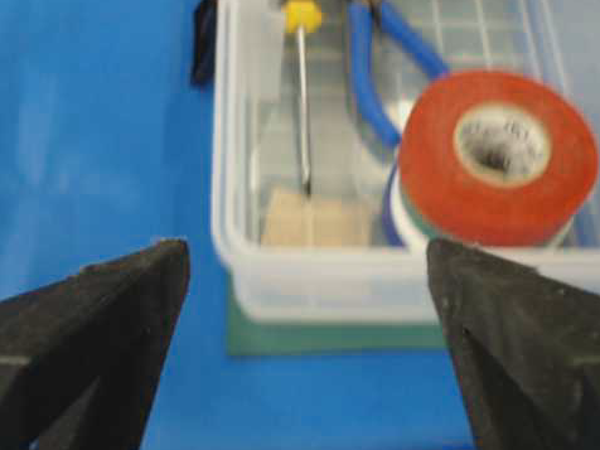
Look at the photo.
Query: What depth does the camera see the box near column 391, row 291 at? Report lengths in cm.
Result: 32.8
Query: What's the range from the camera to the point at column 508, row 91? Report lengths in cm.
Result: 33.1
Query: the depth at the point at column 218, row 110? Report lengths in cm.
Result: 31.9
Query: Who's farther from the camera here, the point at column 204, row 403 or the point at column 499, row 338?
Result: point at column 204, row 403
